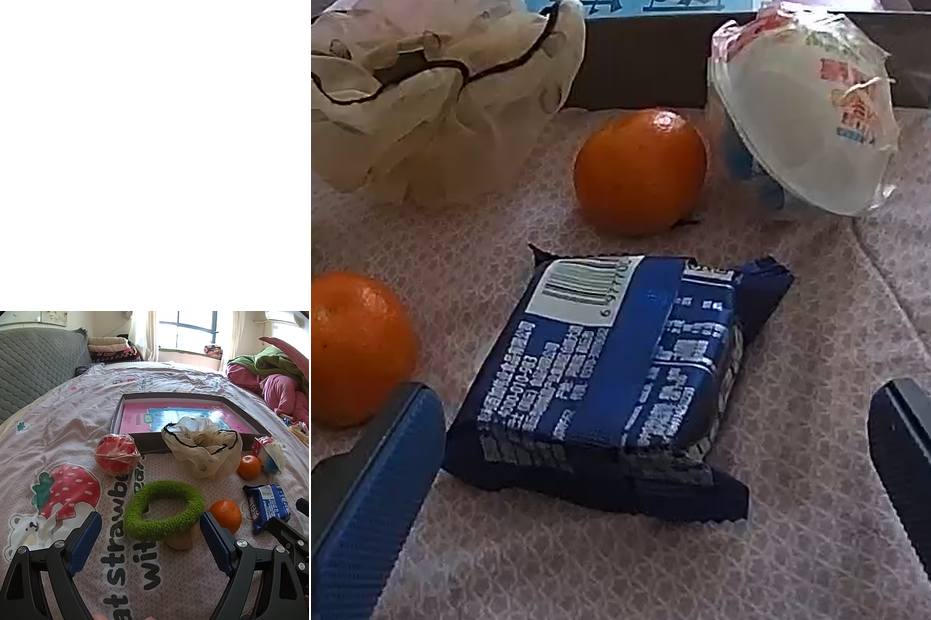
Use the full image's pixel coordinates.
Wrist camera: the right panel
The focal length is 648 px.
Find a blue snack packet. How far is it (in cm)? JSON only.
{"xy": [621, 380], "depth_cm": 12.6}
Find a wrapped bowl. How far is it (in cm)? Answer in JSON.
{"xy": [811, 123], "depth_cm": 14.9}
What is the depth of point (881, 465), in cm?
10.3
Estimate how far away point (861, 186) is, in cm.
15.2
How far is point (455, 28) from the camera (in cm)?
19.8
